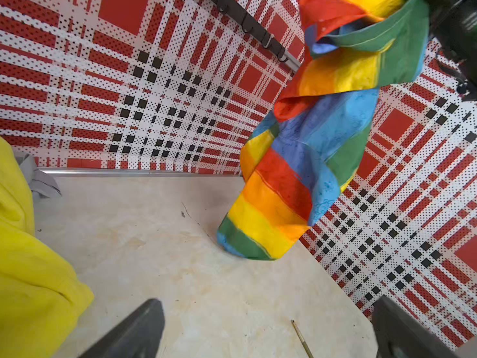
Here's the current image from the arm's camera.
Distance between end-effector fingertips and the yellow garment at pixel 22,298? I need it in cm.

33.2cm.

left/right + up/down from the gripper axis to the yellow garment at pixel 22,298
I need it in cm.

28.1cm left, 13.5cm down.

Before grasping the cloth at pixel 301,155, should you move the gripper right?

Yes.

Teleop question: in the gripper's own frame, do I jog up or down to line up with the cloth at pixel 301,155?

Down.

